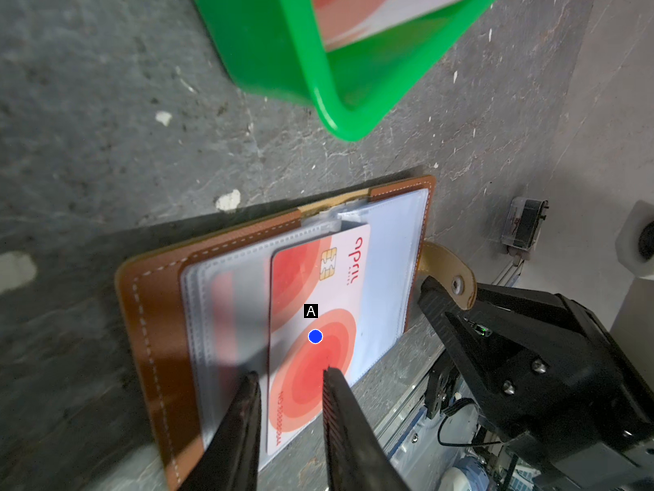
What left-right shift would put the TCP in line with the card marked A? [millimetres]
right by 10 mm
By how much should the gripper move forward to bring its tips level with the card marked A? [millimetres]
22 mm
